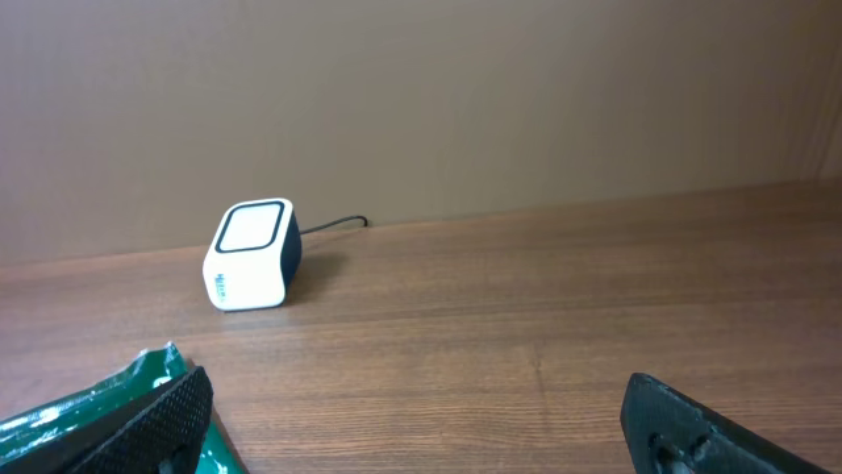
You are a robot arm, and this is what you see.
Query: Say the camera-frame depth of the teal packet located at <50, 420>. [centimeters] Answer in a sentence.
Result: The distance between the camera and the teal packet located at <50, 420> comes out to 33.1 centimeters.
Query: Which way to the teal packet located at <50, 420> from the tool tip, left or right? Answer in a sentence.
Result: The lateral correction needed for the teal packet located at <50, 420> is to the left.
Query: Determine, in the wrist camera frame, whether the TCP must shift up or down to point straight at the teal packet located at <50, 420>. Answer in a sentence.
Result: To point right at the teal packet located at <50, 420>, the image-frame shift for the gripper is down.
